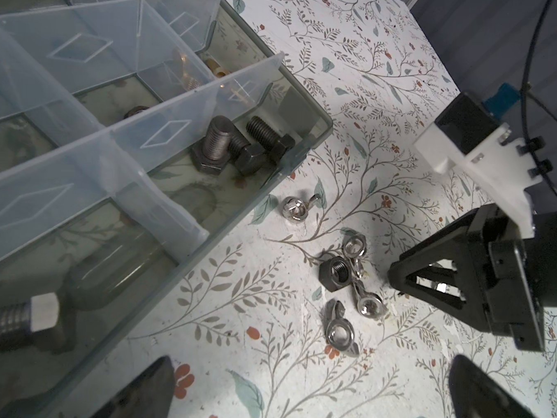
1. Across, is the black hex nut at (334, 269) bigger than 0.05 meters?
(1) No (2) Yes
1
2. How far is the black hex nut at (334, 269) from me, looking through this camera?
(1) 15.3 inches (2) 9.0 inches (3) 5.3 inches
2
